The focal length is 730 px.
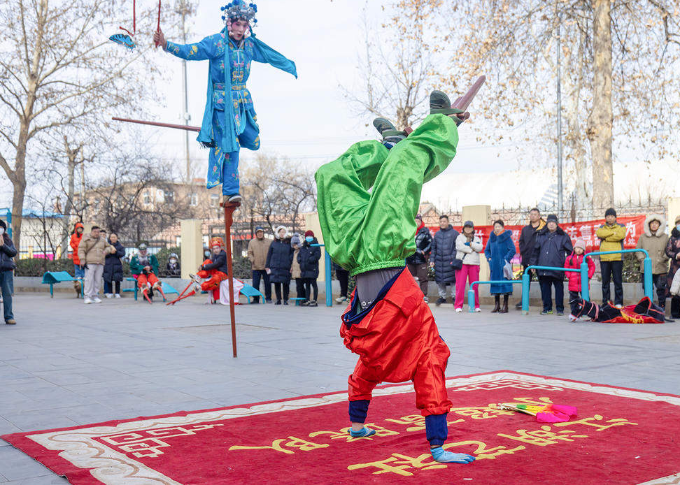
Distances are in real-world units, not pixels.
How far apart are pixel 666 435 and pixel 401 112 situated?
67.4ft

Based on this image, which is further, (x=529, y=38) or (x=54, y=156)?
(x=54, y=156)

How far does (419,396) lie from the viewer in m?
3.55

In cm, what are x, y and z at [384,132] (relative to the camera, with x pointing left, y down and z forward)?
(-25, -62, 416)

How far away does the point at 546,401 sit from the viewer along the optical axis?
4846 millimetres

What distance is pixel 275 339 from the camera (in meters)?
8.69

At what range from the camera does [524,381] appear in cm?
566

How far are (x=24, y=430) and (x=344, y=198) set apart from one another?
7.74ft

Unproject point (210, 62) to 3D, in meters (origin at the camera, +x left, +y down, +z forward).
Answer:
(1.20, -1.66, 6.76)

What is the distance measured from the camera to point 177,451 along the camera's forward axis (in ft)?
12.4

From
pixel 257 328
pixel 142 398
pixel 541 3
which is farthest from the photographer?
pixel 541 3

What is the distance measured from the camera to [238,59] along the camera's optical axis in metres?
6.77

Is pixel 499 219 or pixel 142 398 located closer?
pixel 142 398

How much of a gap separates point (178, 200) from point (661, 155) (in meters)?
22.3

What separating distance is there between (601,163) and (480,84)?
1461 cm

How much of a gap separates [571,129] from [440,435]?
24.0m

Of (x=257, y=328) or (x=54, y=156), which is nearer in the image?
(x=257, y=328)

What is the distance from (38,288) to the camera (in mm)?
23746

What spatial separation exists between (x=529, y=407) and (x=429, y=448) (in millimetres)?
1125

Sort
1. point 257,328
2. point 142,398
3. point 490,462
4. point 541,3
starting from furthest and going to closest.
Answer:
point 541,3, point 257,328, point 142,398, point 490,462

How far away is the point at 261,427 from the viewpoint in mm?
4280

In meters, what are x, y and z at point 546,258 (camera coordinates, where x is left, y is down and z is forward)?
(-3.26, 0.26, 11.60)

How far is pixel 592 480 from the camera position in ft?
10.4
